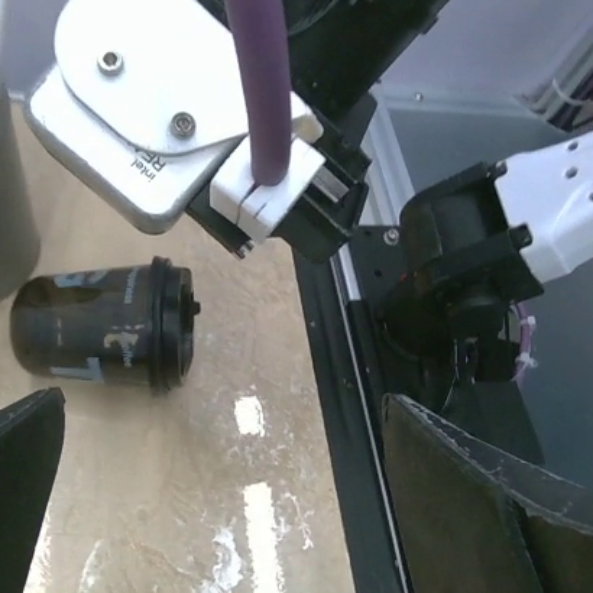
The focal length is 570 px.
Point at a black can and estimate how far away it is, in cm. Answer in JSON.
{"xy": [116, 326], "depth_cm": 33.3}
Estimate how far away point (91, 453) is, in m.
0.36
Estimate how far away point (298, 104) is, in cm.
13.0
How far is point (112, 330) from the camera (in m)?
0.33
